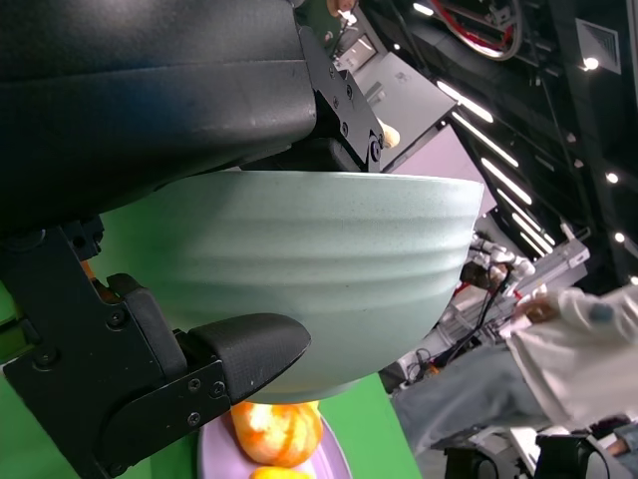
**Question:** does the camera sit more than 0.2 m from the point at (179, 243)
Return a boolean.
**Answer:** False

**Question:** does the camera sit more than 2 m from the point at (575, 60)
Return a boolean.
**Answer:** True

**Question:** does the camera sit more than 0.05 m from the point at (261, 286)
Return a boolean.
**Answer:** True

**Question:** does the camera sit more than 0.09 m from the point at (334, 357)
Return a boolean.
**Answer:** True

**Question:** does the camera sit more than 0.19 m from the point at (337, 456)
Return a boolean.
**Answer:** True

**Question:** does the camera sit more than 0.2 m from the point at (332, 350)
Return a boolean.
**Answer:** False

